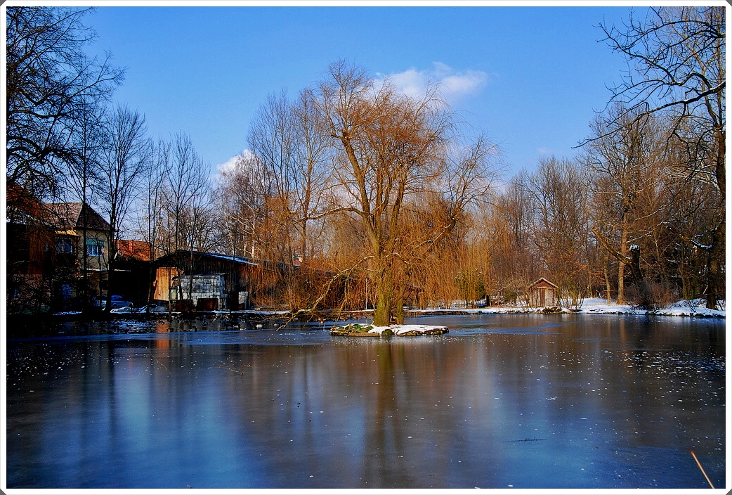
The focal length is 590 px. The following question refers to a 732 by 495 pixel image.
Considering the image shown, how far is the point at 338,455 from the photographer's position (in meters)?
5.80

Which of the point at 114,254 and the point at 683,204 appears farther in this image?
the point at 114,254

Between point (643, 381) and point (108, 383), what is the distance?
938cm

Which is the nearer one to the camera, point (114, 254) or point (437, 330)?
point (437, 330)

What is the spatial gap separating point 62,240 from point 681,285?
36750mm

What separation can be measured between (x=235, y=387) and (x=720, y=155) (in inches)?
560

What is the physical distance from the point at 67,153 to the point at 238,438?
486 inches

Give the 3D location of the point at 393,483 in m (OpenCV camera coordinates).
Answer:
(0.23, 1.98, 5.00)

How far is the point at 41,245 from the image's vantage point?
17891 millimetres

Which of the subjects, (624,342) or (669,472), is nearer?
(669,472)

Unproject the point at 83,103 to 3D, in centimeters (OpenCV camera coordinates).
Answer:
(-790, -403, 1661)

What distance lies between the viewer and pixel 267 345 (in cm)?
1806

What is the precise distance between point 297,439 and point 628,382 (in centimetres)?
642

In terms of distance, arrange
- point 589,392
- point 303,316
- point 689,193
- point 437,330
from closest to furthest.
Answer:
point 589,392 < point 689,193 < point 437,330 < point 303,316

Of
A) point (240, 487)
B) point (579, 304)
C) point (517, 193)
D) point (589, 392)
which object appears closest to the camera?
point (240, 487)

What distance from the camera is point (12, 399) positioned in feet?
29.7

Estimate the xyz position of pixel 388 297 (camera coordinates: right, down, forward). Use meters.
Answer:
(0.85, 1.92, 22.72)

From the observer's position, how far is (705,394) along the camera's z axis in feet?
29.3

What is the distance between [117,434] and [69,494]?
1990 mm

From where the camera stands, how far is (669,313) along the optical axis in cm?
3306

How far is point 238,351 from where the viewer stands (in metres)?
16.3

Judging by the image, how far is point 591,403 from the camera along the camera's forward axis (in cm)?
830

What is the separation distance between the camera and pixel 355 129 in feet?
72.2
